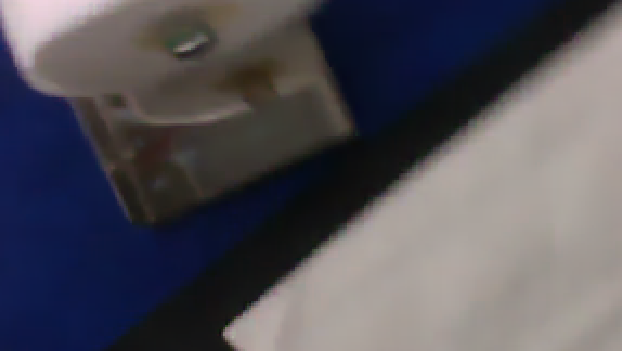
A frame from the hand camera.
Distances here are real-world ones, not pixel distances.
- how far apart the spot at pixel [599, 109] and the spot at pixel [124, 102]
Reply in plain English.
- Estimated: 19.8 cm.
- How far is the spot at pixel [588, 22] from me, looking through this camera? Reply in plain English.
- Looks like 41.9 cm.
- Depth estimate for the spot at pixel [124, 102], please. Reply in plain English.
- Roughly 41.1 cm from the viewpoint.
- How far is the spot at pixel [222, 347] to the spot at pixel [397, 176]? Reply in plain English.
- ~10.4 cm
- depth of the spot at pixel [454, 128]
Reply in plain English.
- 41.9 cm or so.
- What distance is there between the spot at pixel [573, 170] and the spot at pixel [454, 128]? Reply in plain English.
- About 5.4 cm apart.
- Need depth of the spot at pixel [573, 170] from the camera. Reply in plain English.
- About 41.2 cm.
